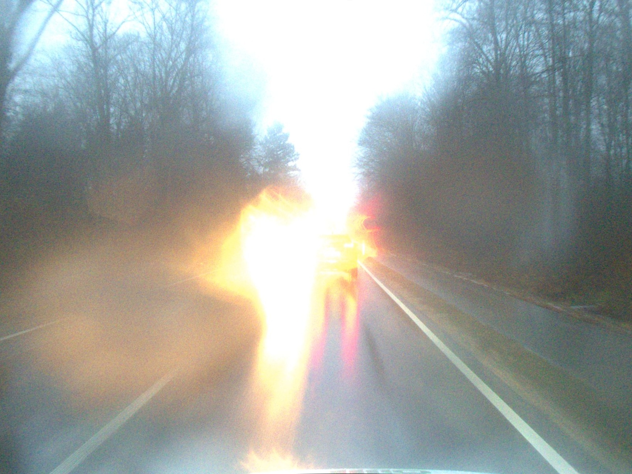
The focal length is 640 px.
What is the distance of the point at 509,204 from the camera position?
40.0 metres

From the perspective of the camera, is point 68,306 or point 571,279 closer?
point 68,306

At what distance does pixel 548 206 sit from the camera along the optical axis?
87.3 feet

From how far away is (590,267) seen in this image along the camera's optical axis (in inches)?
878

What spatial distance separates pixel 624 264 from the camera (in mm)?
17470

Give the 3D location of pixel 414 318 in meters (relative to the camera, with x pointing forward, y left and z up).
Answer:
(11.72, -1.82, -1.44)

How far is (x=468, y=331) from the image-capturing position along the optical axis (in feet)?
33.7

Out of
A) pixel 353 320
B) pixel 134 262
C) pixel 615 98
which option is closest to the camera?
pixel 353 320

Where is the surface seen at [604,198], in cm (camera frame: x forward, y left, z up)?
(2473, -1142, 146)

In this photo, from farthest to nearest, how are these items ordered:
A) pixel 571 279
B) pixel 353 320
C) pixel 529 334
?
pixel 571 279 > pixel 353 320 > pixel 529 334

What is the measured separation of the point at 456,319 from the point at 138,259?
3263cm

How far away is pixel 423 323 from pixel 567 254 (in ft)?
46.1

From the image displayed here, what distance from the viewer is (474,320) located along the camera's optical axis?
11.7 metres

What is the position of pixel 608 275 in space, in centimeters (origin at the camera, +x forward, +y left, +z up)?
(2130, -996, -124)

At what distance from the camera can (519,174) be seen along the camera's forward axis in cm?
3026

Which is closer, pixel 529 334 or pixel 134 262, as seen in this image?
pixel 529 334

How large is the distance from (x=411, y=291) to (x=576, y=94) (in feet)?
45.2

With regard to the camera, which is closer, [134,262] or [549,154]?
[549,154]

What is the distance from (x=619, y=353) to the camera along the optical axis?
8.65 meters

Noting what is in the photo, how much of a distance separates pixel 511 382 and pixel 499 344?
216cm

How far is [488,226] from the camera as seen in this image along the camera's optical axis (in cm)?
4077

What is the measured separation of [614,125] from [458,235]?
21.6 meters

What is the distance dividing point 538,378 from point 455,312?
20.4ft
